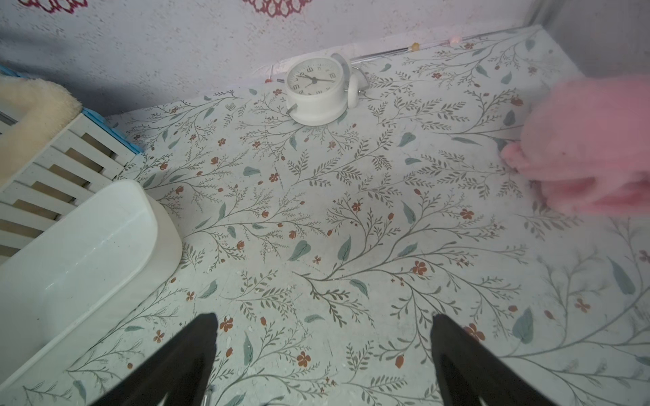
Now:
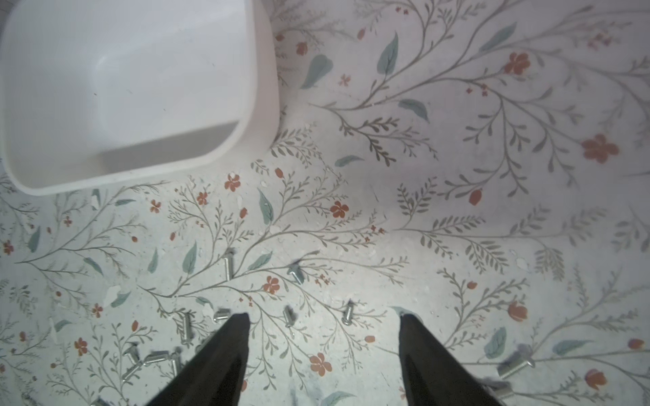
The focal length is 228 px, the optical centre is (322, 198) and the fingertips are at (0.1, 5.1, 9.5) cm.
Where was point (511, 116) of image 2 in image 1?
[418, 302]
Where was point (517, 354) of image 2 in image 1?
out of view
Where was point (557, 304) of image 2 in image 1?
out of view
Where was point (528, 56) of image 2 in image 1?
[425, 264]
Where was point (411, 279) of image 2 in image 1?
out of view
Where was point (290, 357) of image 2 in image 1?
out of view
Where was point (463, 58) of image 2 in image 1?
[388, 259]
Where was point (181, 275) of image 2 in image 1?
out of view
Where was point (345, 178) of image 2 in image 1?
[310, 332]
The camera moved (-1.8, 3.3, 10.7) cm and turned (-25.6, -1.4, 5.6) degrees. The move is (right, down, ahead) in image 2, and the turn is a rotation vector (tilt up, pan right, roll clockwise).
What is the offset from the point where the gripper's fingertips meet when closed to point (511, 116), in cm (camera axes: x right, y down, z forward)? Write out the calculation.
Match in image 1: (418, 302)
Lens distortion: small
Without the rotation = (418, 302) rotated by (25.6, 1.4, -5.6) degrees = (421, 185)
Parallax in x = 421 - 511 = -90 px
Pixels from centre = 421 - 322 = 99 px
Depth = (focal length * move right - pixels from centre * move ahead) / parallax = (228 * (-1.8) - 99 * 10.7) / (-90) = (-410.4 - 1059.3) / (-90) = -1469.7 / (-90) = 16.3 cm
Right of the camera ≈ 13.6 cm
Down from the camera ≈ -5.5 cm
Offset = (right, down, depth) - fingertips = (13.6, -5.5, 16.3) - (0.1, 5.1, 9.5) = (13.5, -10.6, 6.8) cm
If I closed now, would that point be between the fingertips? no
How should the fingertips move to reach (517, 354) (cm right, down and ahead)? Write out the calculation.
Match in image 1: out of view, so can't triangulate
Depth ≈ 16.0 cm
Right of the camera ≈ 13.8 cm
Down from the camera ≈ 10.3 cm
Offset = (right, down, depth) - fingertips = (13.8, 10.3, 16.0) - (0.1, 5.1, 9.5) = (13.7, 5.2, 6.5) cm
If I closed now, would that point be between the fingertips? no
